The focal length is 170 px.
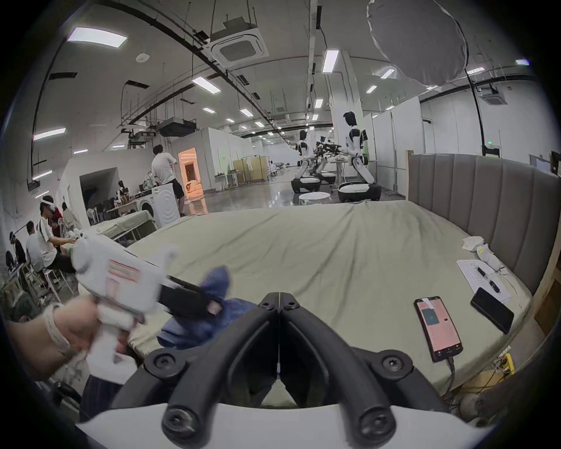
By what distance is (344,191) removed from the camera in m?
2.460

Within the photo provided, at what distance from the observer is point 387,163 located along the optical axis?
3014mm

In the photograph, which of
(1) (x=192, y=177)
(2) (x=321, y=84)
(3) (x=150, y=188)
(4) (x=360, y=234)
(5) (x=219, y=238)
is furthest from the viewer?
(1) (x=192, y=177)

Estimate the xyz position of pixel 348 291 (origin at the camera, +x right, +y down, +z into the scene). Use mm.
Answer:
(166, 164, 365)

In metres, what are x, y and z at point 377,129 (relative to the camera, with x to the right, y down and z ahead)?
(2.299, -2.261, 3.072)

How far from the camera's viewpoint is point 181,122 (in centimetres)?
513.4

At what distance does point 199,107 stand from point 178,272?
9.662 metres

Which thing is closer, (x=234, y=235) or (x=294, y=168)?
(x=234, y=235)

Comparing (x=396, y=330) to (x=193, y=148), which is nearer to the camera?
(x=396, y=330)

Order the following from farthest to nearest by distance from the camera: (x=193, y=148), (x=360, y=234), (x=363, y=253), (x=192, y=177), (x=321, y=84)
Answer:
(x=192, y=177)
(x=193, y=148)
(x=321, y=84)
(x=360, y=234)
(x=363, y=253)

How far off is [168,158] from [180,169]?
5327 millimetres

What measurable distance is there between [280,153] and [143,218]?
22.309ft

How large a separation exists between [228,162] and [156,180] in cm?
556.1

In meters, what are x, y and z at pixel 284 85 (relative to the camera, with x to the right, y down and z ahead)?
(0.198, -6.664, 6.137)

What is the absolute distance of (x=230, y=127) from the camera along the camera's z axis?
7.547 meters

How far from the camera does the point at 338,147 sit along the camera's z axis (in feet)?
7.172

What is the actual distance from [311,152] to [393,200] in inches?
84.85

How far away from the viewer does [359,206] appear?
3.357 ft

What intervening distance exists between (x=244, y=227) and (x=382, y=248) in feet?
2.221

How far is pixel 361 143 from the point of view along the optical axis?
213.6 centimetres

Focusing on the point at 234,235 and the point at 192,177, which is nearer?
the point at 234,235

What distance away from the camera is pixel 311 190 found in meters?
3.882

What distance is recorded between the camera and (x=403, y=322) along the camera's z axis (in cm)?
23.9
